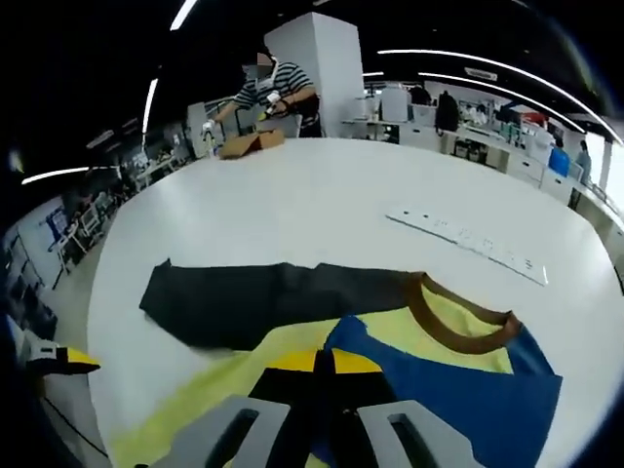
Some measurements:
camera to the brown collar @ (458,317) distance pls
0.165 metres or so.

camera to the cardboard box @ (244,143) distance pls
0.903 metres or so.

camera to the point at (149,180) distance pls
3.326 metres or so.

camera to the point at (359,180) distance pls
0.451 metres or so.

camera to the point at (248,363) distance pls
0.146 metres or so.

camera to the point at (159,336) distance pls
0.184 metres or so.

